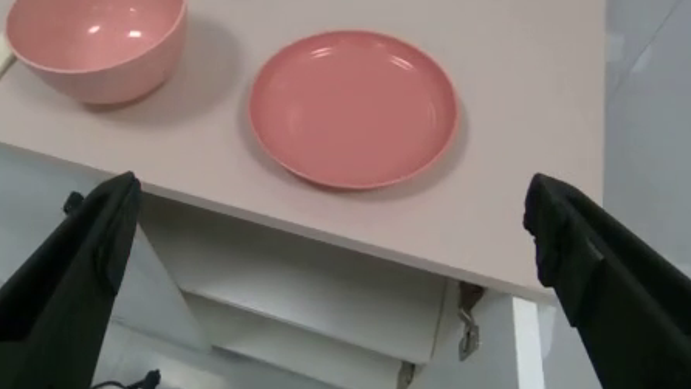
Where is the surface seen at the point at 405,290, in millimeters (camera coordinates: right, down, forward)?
(82, 139, 731)

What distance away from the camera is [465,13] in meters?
0.52

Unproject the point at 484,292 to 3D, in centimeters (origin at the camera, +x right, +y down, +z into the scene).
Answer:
(12.1, 8.7, 45.8)

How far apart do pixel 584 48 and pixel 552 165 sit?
15.0 cm

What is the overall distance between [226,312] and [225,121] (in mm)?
639

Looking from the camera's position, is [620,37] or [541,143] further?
[620,37]

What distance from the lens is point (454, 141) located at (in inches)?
16.92

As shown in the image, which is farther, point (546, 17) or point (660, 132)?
point (660, 132)

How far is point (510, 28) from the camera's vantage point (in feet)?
1.67

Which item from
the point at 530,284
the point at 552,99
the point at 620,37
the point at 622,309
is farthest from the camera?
the point at 620,37

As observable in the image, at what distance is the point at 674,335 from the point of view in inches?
3.11

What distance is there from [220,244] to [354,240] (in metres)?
0.43

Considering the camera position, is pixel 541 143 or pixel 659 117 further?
pixel 659 117

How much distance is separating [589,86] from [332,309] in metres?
0.43

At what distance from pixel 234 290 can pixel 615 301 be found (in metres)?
0.67

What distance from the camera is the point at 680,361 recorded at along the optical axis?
7.6 cm

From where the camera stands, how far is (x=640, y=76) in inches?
35.73

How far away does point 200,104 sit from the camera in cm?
43.9

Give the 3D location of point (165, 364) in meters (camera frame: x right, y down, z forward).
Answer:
(-0.397, 0.374, 1.057)

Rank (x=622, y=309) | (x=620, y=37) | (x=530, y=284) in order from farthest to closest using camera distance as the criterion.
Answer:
1. (x=620, y=37)
2. (x=530, y=284)
3. (x=622, y=309)

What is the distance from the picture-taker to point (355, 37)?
0.46 metres

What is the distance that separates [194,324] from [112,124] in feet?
1.63

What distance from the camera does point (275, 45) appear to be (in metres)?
0.48
